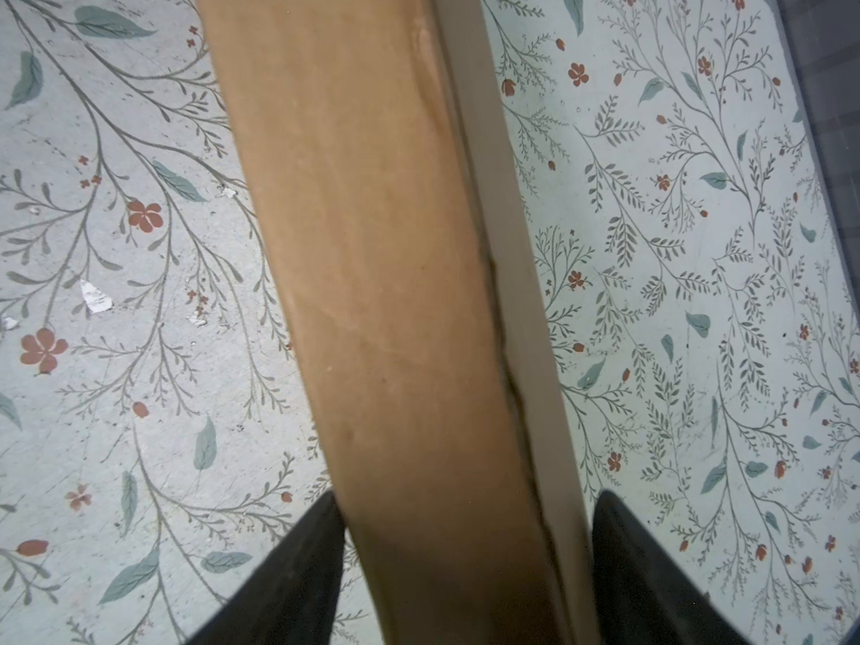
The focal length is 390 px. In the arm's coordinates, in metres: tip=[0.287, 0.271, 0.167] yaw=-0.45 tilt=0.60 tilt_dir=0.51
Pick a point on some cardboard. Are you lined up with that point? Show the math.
Cardboard: pixel (379, 159)
Spot straight below the gripper: (464, 511)
Gap right in the picture ≈ -0.023 m
Gap up in the picture ≈ 0.072 m
Picture right, in the arm's axes = (cos(yaw), sin(yaw)) = (cos(-0.45), sin(-0.45)) = (0.900, -0.435)
Picture up, in the arm's axes = (-sin(yaw), cos(yaw)) = (0.435, 0.900)
Move = gap right × picture right + gap up × picture up = -0.023 × (0.900, -0.435) + 0.072 × (0.435, 0.900) = (0.011, 0.075) m
Goal = tip + move = (0.287, 0.271) + (0.011, 0.075) = (0.298, 0.346) m
Distance to move = √(0.011² + 0.075²) = 0.076 m
Lined up (within 0.02 m)? 0.076 ≥ 0.02, so no
